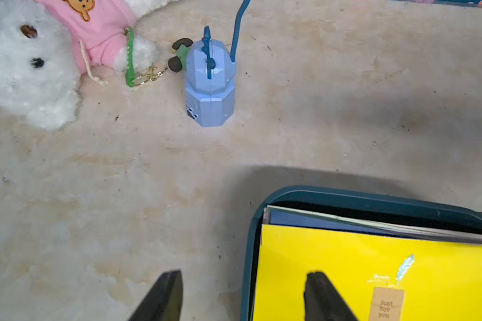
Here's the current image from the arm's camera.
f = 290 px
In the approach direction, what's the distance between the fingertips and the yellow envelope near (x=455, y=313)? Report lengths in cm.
roughly 8.0 centimeters
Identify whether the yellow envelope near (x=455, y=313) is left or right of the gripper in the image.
right
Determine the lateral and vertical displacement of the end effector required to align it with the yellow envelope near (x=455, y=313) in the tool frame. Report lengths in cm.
16.7 centimeters right / 14.8 centimeters down
